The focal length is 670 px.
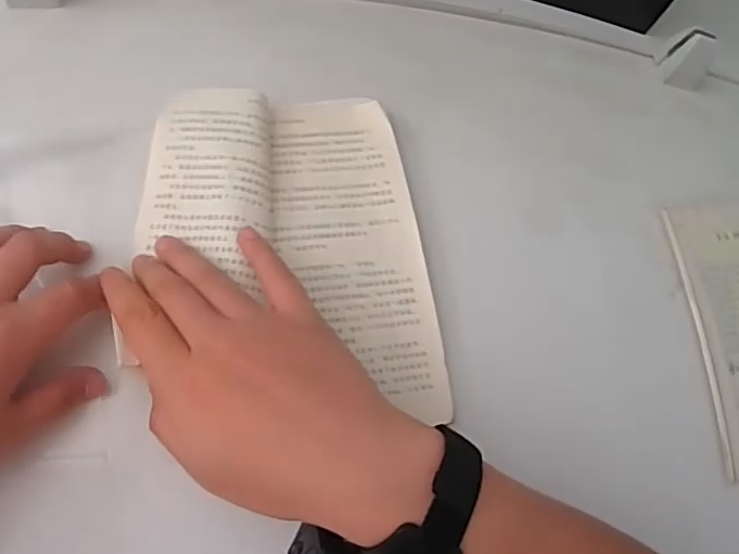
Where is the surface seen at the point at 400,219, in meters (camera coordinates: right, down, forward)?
(0.020, -0.035, 0.407)

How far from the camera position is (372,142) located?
0.423 metres

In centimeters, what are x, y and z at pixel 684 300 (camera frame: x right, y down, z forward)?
(25.1, 1.7, 47.9)

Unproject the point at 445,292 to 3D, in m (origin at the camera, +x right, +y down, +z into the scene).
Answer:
(0.048, 0.010, 0.418)

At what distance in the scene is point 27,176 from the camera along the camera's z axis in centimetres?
35.8

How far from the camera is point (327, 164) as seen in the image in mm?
409

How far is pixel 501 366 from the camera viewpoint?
1.342 ft

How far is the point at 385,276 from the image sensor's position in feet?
1.285

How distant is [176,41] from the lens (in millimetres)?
431

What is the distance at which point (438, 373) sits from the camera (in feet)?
1.239

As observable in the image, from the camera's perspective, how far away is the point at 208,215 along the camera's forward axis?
1.188 feet

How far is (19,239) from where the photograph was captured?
295 mm
